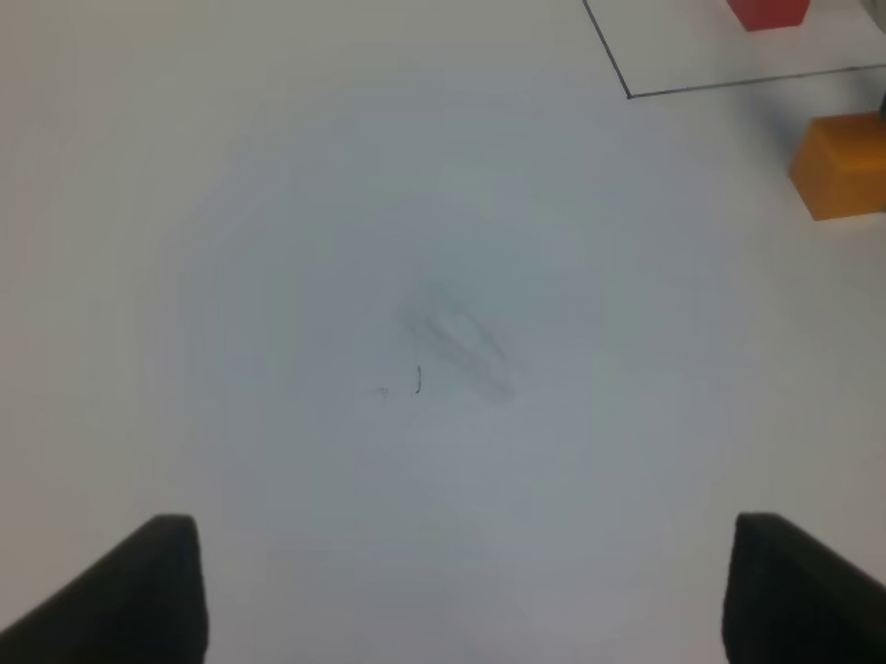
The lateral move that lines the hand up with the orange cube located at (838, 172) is 20.0 centimetres right.
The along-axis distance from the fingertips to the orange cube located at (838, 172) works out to 33.7 centimetres.
